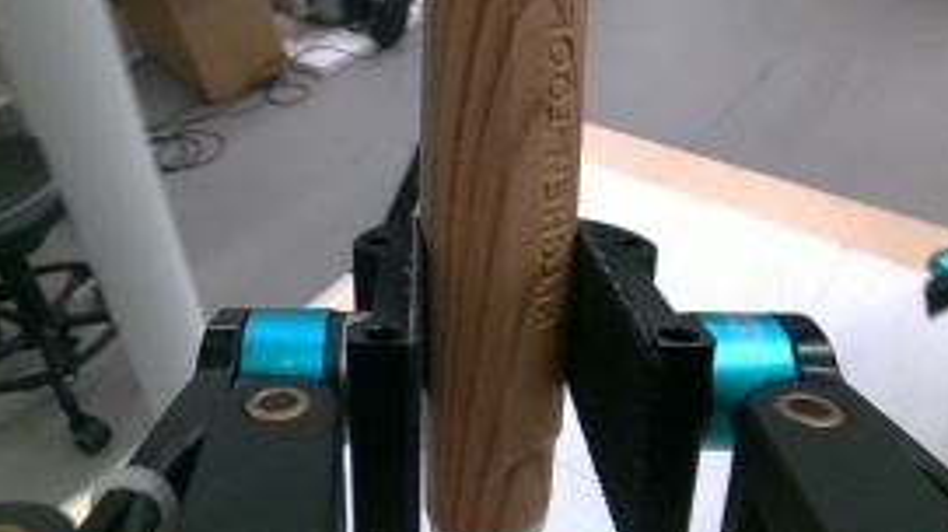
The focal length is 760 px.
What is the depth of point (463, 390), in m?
0.10
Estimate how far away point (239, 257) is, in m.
1.70
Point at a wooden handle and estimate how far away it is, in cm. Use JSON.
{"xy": [498, 180], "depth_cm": 9.1}
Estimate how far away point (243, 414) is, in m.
0.07
